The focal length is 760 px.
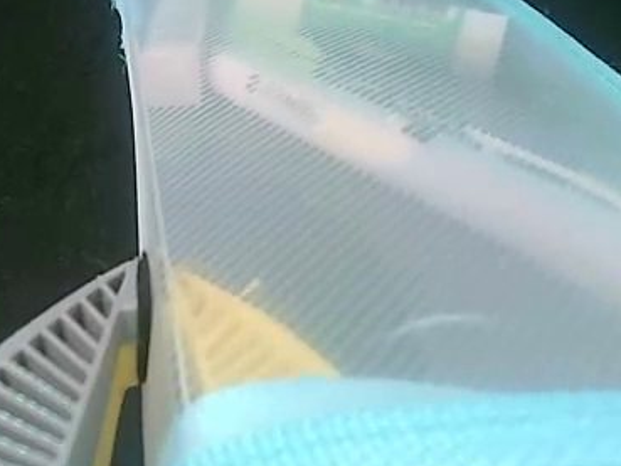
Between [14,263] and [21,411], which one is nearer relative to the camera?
[21,411]

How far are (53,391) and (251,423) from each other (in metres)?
0.030

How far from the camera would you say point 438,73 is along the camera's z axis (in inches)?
11.78

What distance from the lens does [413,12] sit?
1.031 ft

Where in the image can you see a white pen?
(465, 190)

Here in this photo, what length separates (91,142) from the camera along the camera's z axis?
0.302m

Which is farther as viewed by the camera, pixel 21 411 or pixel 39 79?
pixel 39 79

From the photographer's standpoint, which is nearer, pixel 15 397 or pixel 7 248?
pixel 15 397

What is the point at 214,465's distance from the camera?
0.281 feet

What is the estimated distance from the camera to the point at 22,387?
0.333 feet

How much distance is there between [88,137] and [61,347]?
0.207m

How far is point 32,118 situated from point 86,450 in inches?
9.09

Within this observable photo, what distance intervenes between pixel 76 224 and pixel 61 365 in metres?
0.196

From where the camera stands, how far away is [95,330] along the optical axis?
12.1cm

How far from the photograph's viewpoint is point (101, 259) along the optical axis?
295 millimetres

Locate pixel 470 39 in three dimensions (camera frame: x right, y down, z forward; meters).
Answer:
(0.064, -0.078, 0.311)

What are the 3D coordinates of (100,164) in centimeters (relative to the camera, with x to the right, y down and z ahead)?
(-8.5, -2.8, 30.1)

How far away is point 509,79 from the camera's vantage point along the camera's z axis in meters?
0.303
